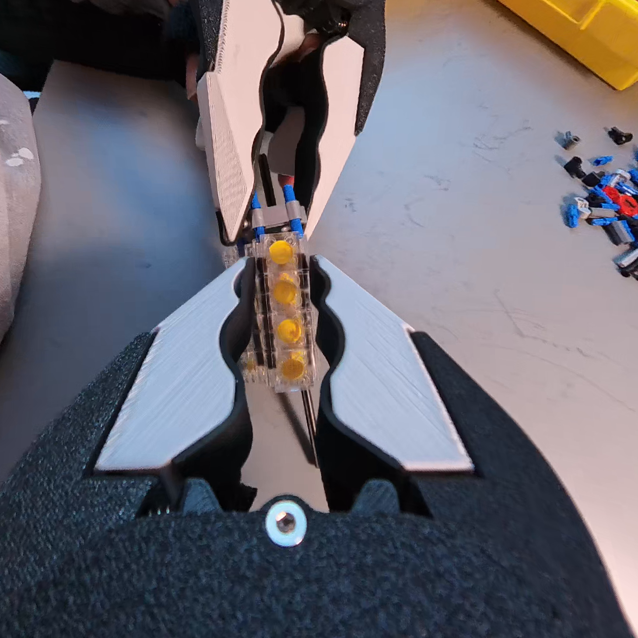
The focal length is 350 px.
The range from the camera to the surface at (595, 348) is 8.9 inches.
Looking through the camera, the surface at (332, 150) is about 6.4 inches away.
Between the surface at (233, 137) and the surface at (55, 403), the one more in the foreground is the surface at (233, 137).
Depth-wise, of the surface at (571, 127) and the surface at (170, 422), the nearer is the surface at (170, 422).
